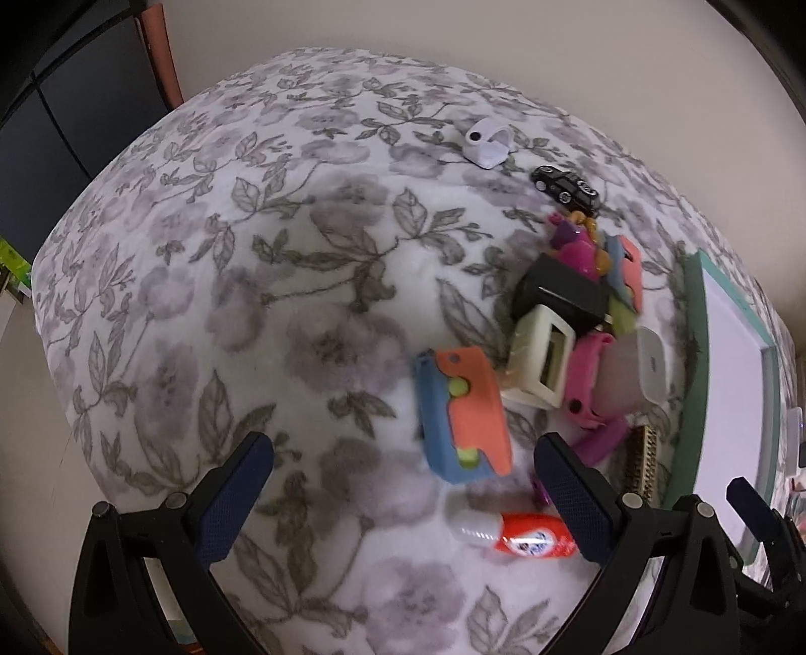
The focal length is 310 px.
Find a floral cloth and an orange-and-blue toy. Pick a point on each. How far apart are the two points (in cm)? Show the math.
Floral cloth: at (261, 264), depth ≈ 19.6 cm
Orange-and-blue toy: at (466, 433), depth ≈ 14.6 cm
Offset across the image ≈ 16.4 cm
Depth offset = 19.6 - 14.6 = 5.0 cm
Straight-line distance = √(offset across the image² + depth offset²) = √(16.4² + 5.0²) = 17.1 cm
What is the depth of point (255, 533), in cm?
13.7
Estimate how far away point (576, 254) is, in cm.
17.5
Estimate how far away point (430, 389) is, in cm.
15.6
